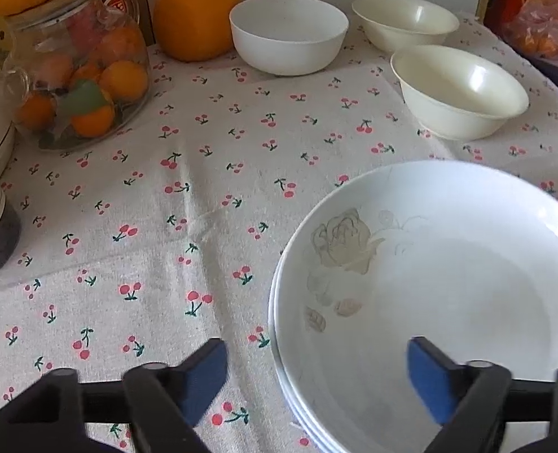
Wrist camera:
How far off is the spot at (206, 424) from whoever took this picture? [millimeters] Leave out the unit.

184

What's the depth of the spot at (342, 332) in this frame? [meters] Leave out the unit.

0.187

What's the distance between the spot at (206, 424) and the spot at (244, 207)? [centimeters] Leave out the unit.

14.1

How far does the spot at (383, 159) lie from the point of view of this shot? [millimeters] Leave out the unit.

302

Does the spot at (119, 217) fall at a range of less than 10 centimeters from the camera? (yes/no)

no

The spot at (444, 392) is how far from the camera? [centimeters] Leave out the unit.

9.8

